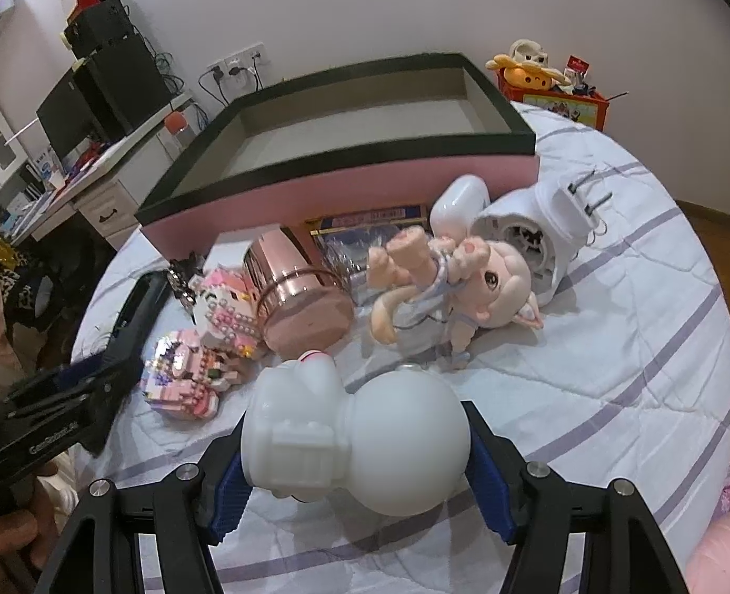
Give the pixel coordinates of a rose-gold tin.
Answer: (297,301)
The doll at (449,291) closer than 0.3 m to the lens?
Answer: Yes
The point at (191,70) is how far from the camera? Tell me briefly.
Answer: Roughly 0.907 m from the viewpoint.
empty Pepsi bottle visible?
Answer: No
